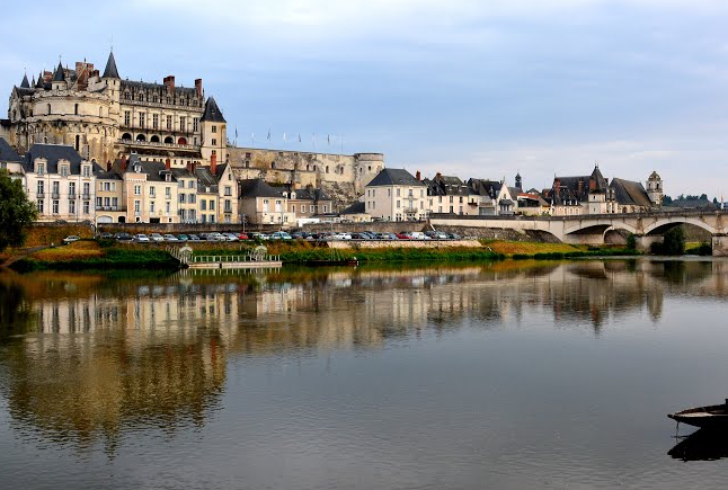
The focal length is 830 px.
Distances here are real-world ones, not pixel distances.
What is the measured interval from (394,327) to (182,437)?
16439 mm

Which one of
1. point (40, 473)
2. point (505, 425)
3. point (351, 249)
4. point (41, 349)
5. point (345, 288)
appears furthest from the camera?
point (351, 249)

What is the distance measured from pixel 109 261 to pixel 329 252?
57.6 ft

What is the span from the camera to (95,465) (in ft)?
51.3

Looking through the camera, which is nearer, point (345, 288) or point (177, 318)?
point (177, 318)

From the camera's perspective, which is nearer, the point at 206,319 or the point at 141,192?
the point at 206,319

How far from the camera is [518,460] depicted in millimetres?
15771

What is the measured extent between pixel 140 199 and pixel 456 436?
64.4 m

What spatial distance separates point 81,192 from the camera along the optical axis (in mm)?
72175

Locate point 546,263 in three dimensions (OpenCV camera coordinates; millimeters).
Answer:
(16928, 1671, 76102)

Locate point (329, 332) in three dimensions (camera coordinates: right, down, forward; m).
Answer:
(-1.26, 3.26, 31.14)

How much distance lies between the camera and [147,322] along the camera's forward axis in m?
33.6

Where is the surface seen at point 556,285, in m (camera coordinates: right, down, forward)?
(11.96, 2.52, 50.94)

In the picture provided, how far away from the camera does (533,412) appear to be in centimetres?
1915

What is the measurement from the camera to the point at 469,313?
3714 cm

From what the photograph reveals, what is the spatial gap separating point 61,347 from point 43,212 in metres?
45.5

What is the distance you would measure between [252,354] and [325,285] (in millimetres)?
23782

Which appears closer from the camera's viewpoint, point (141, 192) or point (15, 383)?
point (15, 383)

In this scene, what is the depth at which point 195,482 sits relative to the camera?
48.2 feet

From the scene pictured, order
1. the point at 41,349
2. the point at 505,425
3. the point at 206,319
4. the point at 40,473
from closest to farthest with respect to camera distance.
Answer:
the point at 40,473 → the point at 505,425 → the point at 41,349 → the point at 206,319

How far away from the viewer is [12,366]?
80.9 ft

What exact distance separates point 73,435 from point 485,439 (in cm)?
850

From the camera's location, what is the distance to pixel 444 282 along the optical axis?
2115 inches
